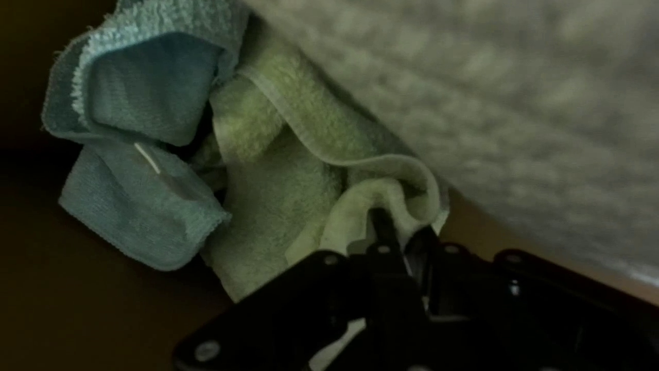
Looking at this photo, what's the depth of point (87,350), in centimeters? 16.3 cm
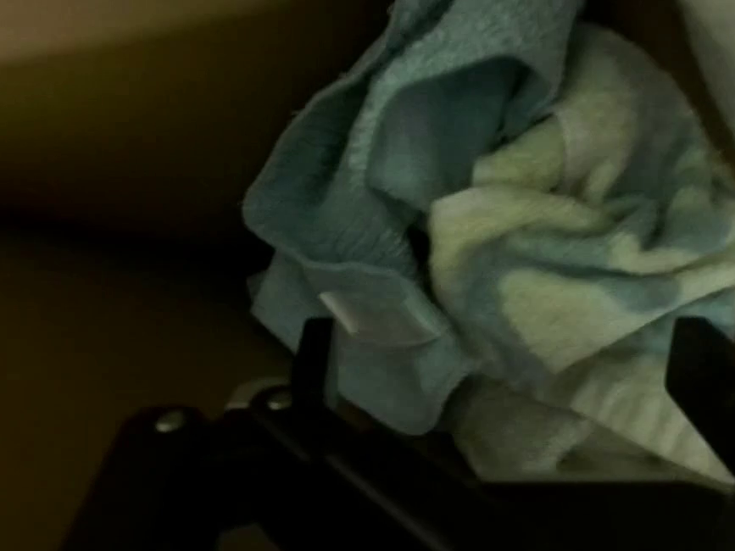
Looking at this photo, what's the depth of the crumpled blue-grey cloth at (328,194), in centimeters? 26.6 cm
